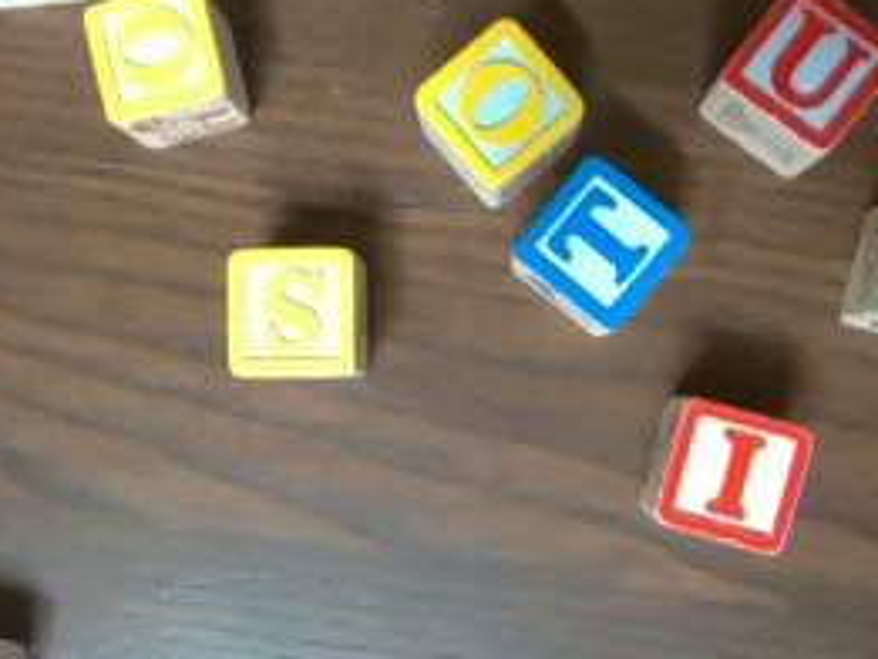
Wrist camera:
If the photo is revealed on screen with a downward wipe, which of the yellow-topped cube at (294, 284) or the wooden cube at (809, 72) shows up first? the wooden cube
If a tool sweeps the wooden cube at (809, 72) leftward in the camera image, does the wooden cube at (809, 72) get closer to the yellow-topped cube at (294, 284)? yes
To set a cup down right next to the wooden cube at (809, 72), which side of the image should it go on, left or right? right
